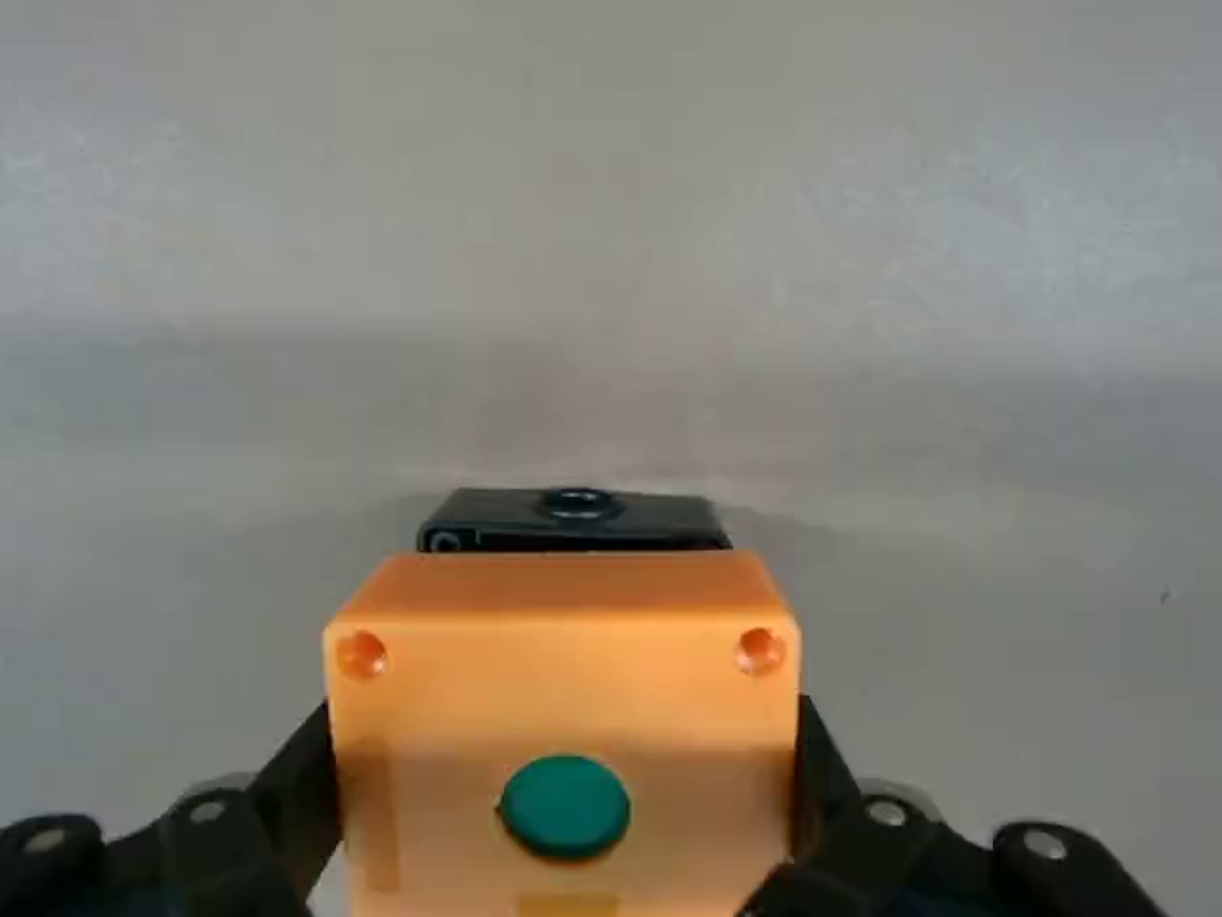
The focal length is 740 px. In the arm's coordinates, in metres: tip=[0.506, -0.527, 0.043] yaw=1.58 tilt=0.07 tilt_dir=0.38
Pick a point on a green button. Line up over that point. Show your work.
Green button: at (564, 809)
Where the gripper would land: (575, 709)
Gap right in the image: about 0.000 m
Gap up in the image: about 0.003 m
Image right, in the arm's axes = (cos(yaw), sin(yaw)) = (cos(1.58), sin(1.58)) = (-0.009, 1.000)
Image up, in the arm's axes = (-sin(yaw), cos(yaw)) = (-1.000, -0.009)
Move = gap right * image right + gap up * image up = 0.000 * (-0.009, 1.000) + 0.003 * (-1.000, -0.009) = (-0.003, 0.000) m
Goal = tip + move = (0.506, -0.527) + (-0.003, 0.000) = (0.503, -0.527) m
Distance to move = sqrt((-0.003)^2 + 0.000^2) = 0.003 m
Lined up already (within 0.02 m)? 0.003 < 0.02, so yes
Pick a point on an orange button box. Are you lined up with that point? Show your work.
Orange button box: at (564, 669)
Where the gripper would land: (575, 709)
Gap right in the image: about 0.000 m
Gap up in the image: about 0.027 m
Image right, in the arm's axes = (cos(yaw), sin(yaw)) = (cos(1.58), sin(1.58)) = (-0.009, 1.000)
Image up, in the arm's axes = (-sin(yaw), cos(yaw)) = (-1.000, -0.009)
Move = gap right * image right + gap up * image up = 0.000 * (-0.009, 1.000) + 0.027 * (-1.000, -0.009) = (-0.027, 0.000) m
Goal = tip + move = (0.506, -0.527) + (-0.027, 0.000) = (0.479, -0.527) m
Distance to move = sqrt((-0.027)^2 + 0.000^2) = 0.027 m
Lined up (within 0.02 m)? 0.027 >= 0.02, so no
